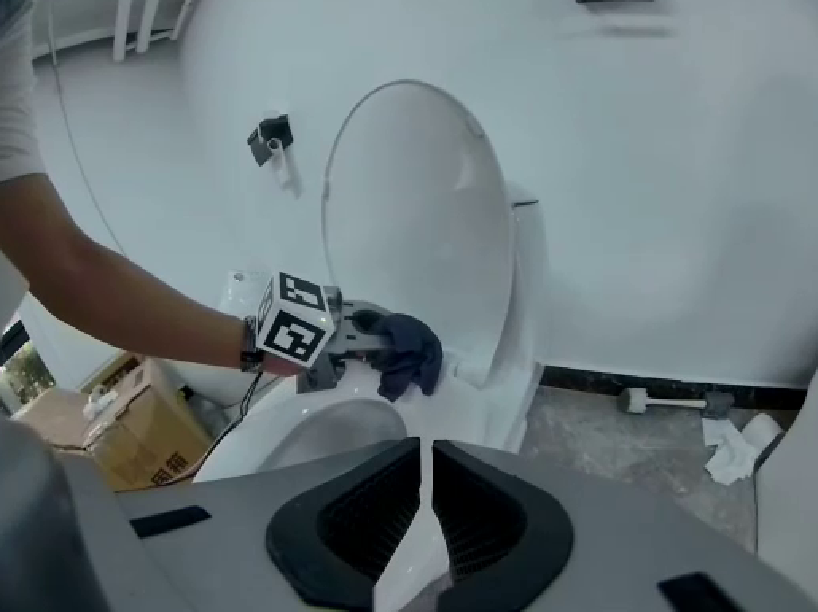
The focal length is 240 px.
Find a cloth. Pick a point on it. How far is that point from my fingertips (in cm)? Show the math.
Where the fingertips would meet: at (414, 436), depth ≈ 10.7 cm
Cloth: at (416, 355), depth ≈ 30.7 cm
Forward = object depth - fingertip depth = 30.7 - 10.7 = 20.0 cm
Right of the fingertips ≈ -1.0 cm
Down from the fingertips ≈ -1.2 cm
Straight-line distance = √(forward² + right² + down²) = √(20.0² + (-1.0)² + (-1.2)²) = 20.1 cm
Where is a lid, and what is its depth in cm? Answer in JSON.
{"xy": [416, 205], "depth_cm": 31.5}
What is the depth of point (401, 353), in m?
0.297
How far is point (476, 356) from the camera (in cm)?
31.1
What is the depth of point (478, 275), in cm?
30.0
